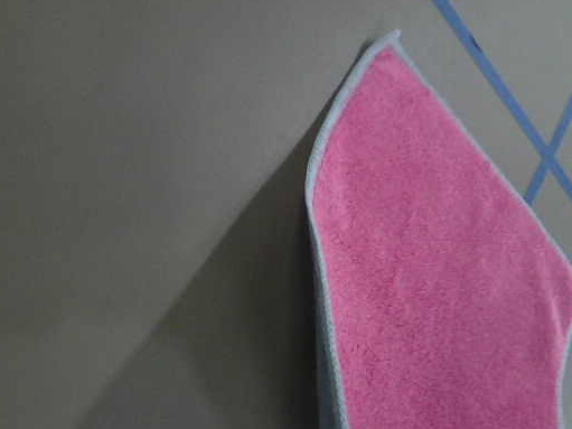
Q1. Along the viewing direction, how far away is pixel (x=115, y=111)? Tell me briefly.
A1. 20.5 cm.

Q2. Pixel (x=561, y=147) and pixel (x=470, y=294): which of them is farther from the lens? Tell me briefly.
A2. Farther: pixel (x=561, y=147)

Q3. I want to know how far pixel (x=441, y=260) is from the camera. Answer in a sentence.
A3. That's 27.6 cm.

